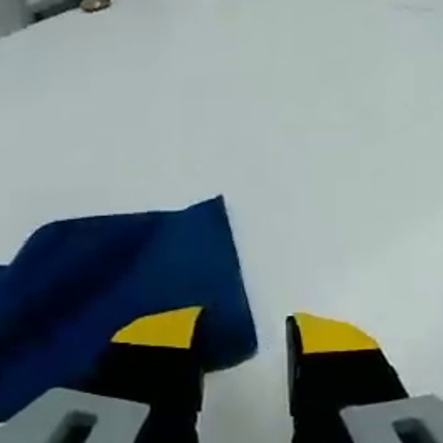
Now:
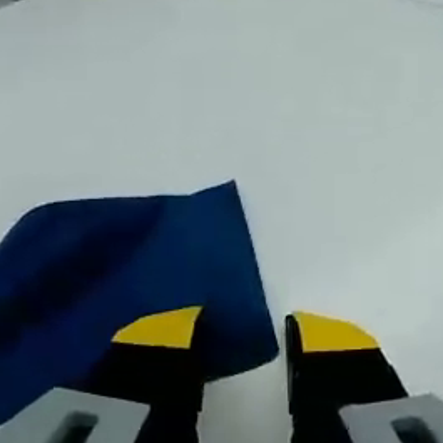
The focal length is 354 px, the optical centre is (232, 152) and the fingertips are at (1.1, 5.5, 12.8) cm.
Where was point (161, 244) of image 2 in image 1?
[157, 256]
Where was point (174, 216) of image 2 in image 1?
[168, 230]
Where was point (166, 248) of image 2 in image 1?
[161, 259]
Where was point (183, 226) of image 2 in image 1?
[175, 238]
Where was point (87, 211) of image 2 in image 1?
[92, 228]
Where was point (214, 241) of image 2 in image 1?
[205, 251]
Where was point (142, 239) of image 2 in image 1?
[140, 252]
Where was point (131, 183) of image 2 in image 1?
[130, 197]
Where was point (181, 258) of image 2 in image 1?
[172, 264]
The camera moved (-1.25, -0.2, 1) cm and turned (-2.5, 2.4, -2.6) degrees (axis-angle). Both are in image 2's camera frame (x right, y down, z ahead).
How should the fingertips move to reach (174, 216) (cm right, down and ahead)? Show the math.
Match in image 1: (168, 230)
Lens distortion: small
With the camera's turn undone = (168, 230) rotated by (2.5, -2.4, 2.6) degrees = (150, 211)
Parallax in x = 150 - 174 = -24 px
Pixels from centre = 150 - 232 = -82 px
Depth = (focal length * move right - pixels from centre * move ahead) / parallax = (354 * (-1.25) - (-82) * 1) / (-24) = (-442.5 - (-82)) / (-24) = -360.5 / (-24) = 15.0 cm
Right of the camera = (x - centre x) * depth / focal length = (174 - 232) * 15.0 / 354 = -2.5 cm
Down from the camera = (y - centre y) * depth / focal length = (216 - 152) * 15.0 / 354 = 2.7 cm
Offset = (right, down, depth) - fingertips = (-2.5, 2.7, 15.0) - (1.1, 5.5, 12.8) = (-3.6, -2.8, 2.2) cm
Would closing now pinch that exact spot? no
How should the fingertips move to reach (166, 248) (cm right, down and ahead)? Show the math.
Match in image 1: (161, 259)
Lens distortion: small
With the camera's turn undone = (161, 259) rotated by (2.5, -2.4, 2.6) degrees = (142, 240)
Parallax in x = 142 - 166 = -24 px
Pixels from centre = 142 - 232 = -90 px
Depth = (focal length * move right - pixels from centre * move ahead) / parallax = (354 * (-1.25) - (-90) * 1) / (-24) = (-442.5 - (-90)) / (-24) = -352.5 / (-24) = 14.7 cm
Right of the camera ~ -2.9 cm
Down from the camera ~ 4.1 cm
Offset = (right, down, depth) - fingertips = (-2.9, 4.1, 14.7) - (1.1, 5.5, 12.8) = (-4.0, -1.4, 1.9) cm
Would closing now pinch that exact spot? no
